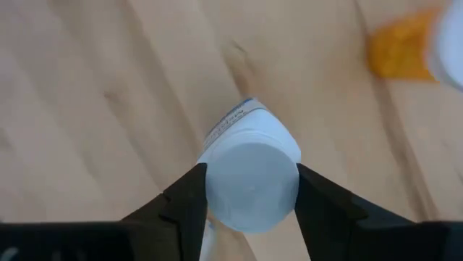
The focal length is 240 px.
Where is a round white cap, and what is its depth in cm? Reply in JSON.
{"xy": [253, 173], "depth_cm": 9.0}
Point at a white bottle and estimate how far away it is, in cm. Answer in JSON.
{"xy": [251, 154], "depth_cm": 8.9}
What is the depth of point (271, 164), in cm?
8.9
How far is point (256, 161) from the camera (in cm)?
8.9
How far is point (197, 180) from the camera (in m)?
0.09
